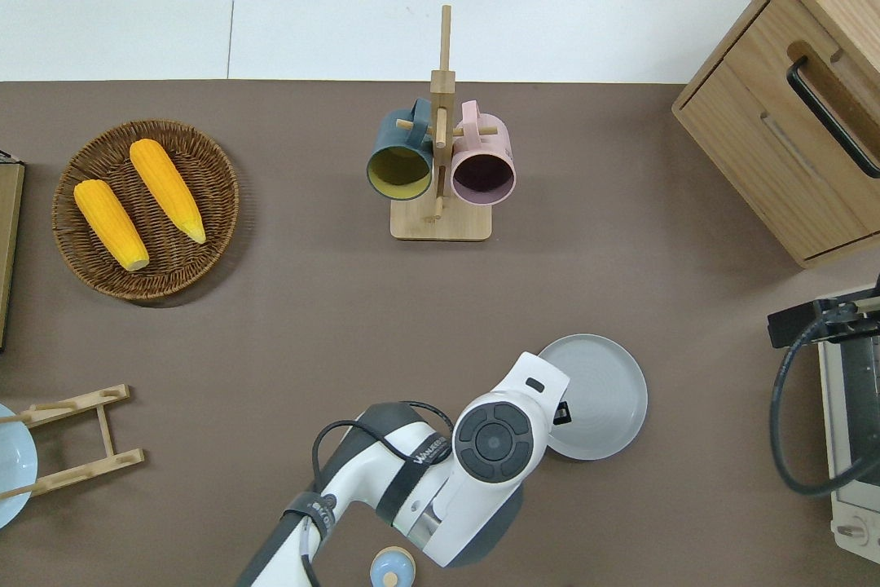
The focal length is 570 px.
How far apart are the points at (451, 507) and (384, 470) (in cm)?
7.3
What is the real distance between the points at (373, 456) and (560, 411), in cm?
28.3
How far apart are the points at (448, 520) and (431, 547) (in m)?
0.035
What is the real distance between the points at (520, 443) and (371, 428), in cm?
14.8
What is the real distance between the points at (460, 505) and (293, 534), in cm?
14.2
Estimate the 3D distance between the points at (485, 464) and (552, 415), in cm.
16.0
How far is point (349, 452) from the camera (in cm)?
52.8
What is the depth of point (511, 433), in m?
0.489
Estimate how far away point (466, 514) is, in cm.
50.3
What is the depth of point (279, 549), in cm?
44.3
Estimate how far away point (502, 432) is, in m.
0.490
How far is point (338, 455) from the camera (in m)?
0.524
